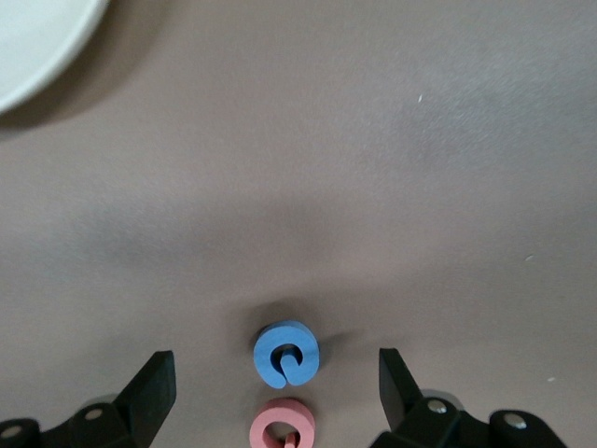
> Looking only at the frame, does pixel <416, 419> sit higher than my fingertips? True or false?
False
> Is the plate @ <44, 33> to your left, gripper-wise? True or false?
True
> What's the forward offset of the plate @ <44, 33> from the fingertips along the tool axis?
Around 0.7 cm
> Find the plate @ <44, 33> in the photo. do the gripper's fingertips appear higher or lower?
Lower
